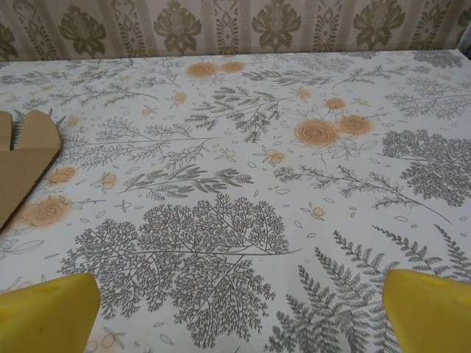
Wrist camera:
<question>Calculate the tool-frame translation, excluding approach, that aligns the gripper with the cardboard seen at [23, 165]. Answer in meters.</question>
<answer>It's 0.196m left and 0.030m down in the gripper's frame.</answer>
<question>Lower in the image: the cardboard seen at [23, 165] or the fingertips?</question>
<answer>The fingertips are lower in the image.</answer>
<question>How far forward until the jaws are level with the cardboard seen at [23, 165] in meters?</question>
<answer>0.172m more.</answer>
